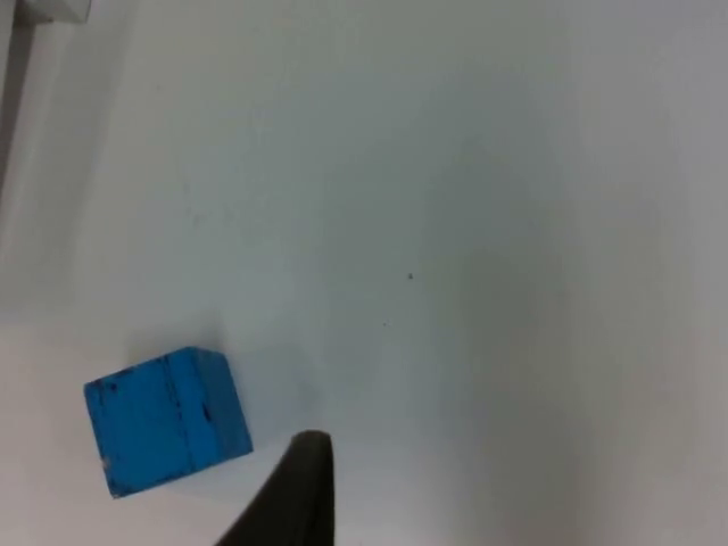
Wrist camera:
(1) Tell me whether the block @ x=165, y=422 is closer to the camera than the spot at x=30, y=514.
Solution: yes
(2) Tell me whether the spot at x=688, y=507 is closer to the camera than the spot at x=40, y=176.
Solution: yes
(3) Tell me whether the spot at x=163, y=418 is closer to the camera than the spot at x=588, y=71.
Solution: yes
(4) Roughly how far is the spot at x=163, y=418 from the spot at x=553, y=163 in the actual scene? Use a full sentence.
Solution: A string stretched from the spot at x=163, y=418 to the spot at x=553, y=163 would measure 0.22 m.
